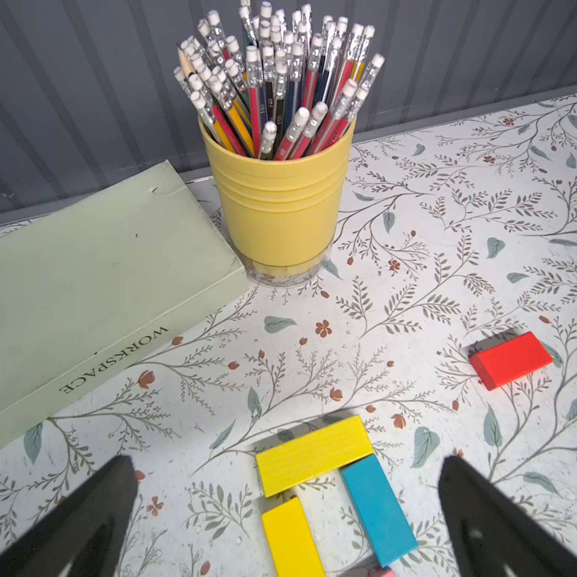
jaw tips to the yellow cup located at (281, 199) forward along the tool axis (centimetres):
17.3
measured fingertip distance to the red block located at (521, 355) (centimetres):
28.5
the light blue block located at (389, 533) position wrt fingertips (centimetres; use signs: + is right and up and forward):
[7.3, -15.9, 6.6]
